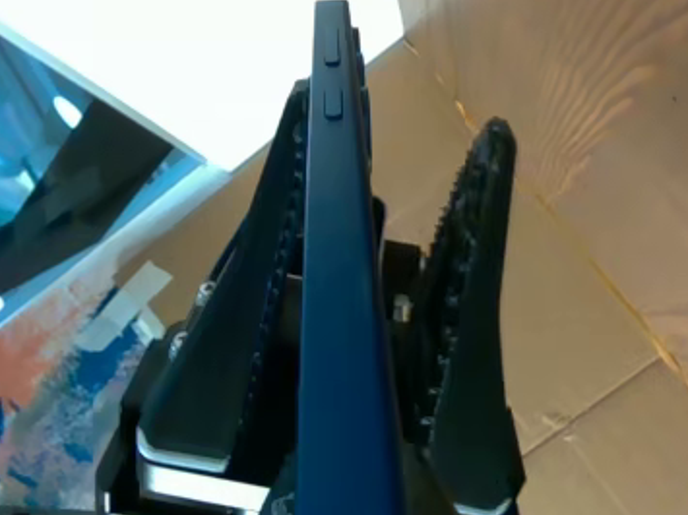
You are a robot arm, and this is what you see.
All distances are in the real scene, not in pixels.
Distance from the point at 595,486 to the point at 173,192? approx. 76.4 cm
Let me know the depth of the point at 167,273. approx. 98.2 cm
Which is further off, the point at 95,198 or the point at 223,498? the point at 95,198
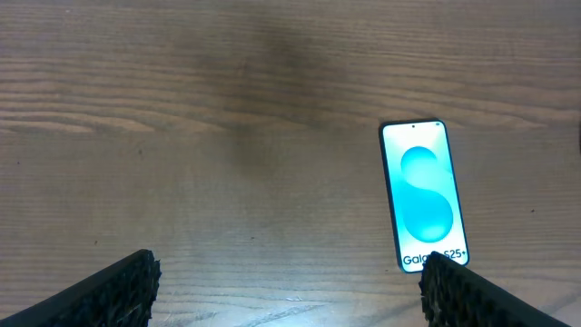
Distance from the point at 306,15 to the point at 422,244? approx. 28.4 cm
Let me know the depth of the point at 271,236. approx. 29.9 cm
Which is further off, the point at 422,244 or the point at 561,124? the point at 561,124
